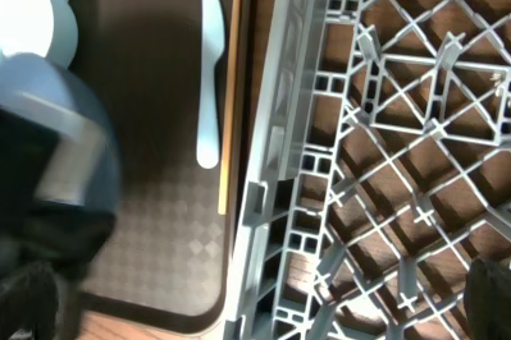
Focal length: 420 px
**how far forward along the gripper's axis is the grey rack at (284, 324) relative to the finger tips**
18.8 centimetres

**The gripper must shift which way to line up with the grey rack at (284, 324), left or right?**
Right

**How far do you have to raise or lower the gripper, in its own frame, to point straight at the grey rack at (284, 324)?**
Down 21.9 centimetres

